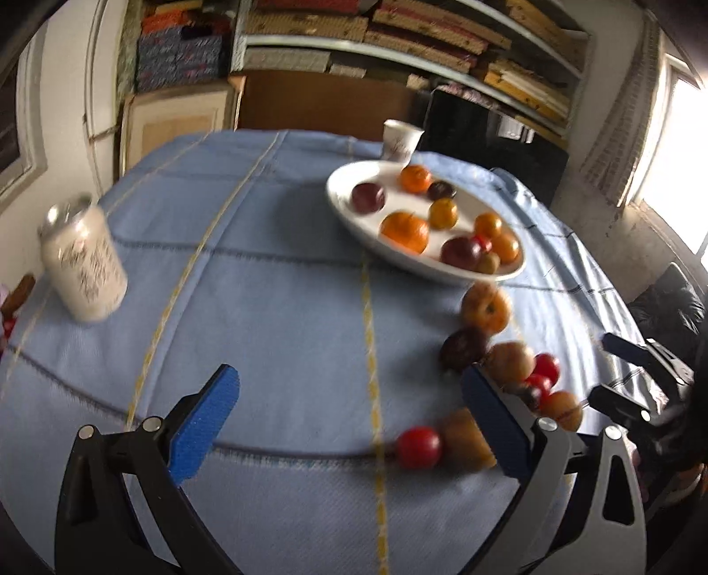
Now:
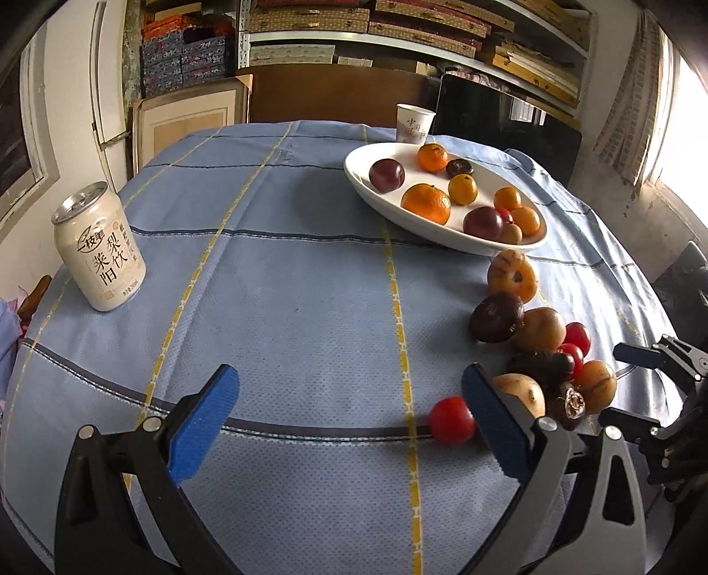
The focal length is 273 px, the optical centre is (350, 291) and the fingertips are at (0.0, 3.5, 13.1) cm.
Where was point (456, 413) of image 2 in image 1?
[423, 440]
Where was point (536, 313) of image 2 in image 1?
[505, 348]
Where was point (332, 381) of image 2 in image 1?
[305, 407]
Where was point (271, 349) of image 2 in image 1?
[249, 373]
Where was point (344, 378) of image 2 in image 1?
[317, 405]
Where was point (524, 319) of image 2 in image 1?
[492, 353]
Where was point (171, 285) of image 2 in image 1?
[152, 302]
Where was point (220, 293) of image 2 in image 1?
[199, 314]
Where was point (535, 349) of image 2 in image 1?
[503, 381]
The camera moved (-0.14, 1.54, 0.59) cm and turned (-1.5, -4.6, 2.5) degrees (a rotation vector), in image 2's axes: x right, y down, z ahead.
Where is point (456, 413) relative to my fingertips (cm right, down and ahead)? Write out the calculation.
Match in image 1: (423, 440)
Lens distortion: too large to triangulate
Depth ≈ 12.3 cm
Right of the camera ≈ 5.5 cm
Down from the camera ≈ 6.3 cm
Offset = (right, down, depth) − fingertips = (5.5, 6.3, 12.3) − (0.0, 3.5, 13.1) = (5.5, 2.8, -0.8) cm
Is that point where the fingertips would close? no
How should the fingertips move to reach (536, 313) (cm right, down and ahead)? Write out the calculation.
Match in image 1: (505, 348)
Lens distortion: too large to triangulate
Depth ≈ 15.6 cm
Right of the camera ≈ 12.9 cm
Down from the camera ≈ 1.5 cm
Offset = (right, down, depth) − fingertips = (12.9, 1.5, 15.6) − (0.0, 3.5, 13.1) = (12.9, -2.0, 2.5) cm
Is that point where the fingertips would close? no
